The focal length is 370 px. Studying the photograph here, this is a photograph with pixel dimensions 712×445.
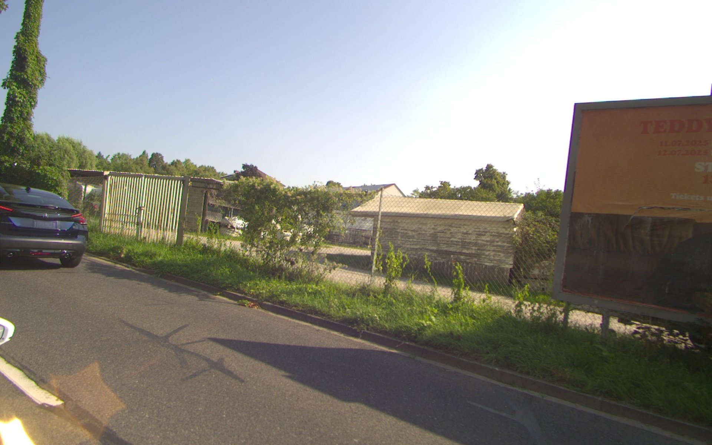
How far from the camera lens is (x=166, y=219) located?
407 inches

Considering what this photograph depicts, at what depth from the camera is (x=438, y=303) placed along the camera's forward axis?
20.1 ft

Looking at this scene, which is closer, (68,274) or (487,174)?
(68,274)

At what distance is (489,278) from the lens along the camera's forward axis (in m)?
12.0

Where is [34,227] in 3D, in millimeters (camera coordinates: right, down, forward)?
(-5462, -85, 6183)

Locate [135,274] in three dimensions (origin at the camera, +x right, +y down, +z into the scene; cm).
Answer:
(-482, 87, 794)

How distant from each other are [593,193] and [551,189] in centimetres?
1193

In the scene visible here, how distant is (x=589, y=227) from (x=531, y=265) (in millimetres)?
7129

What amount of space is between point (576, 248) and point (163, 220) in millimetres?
10110

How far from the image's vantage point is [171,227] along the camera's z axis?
33.5 feet

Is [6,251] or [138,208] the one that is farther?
[138,208]

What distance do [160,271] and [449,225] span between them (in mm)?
8956

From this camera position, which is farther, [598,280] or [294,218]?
[294,218]

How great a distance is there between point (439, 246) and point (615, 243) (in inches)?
314

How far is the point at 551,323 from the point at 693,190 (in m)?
2.37

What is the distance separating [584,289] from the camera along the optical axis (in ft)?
16.8

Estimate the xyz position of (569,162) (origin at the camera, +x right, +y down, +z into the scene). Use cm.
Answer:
(301, -95, 520)

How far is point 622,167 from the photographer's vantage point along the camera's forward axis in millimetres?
4989

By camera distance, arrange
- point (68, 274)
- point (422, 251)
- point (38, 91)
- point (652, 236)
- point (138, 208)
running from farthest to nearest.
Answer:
point (38, 91) → point (422, 251) → point (138, 208) → point (68, 274) → point (652, 236)

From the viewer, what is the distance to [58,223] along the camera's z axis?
6.67 meters

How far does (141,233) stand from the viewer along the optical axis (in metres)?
11.0

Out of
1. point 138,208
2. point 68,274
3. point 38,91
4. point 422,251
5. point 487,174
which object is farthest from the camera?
point 487,174

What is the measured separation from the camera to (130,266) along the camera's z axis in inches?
340
